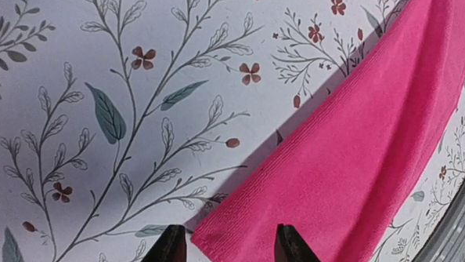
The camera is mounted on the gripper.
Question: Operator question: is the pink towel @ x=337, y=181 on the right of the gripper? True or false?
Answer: true

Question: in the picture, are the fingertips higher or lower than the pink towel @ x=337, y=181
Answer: lower

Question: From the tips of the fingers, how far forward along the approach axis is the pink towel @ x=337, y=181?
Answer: 2.6 inches

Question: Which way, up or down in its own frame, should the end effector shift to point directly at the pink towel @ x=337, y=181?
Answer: down

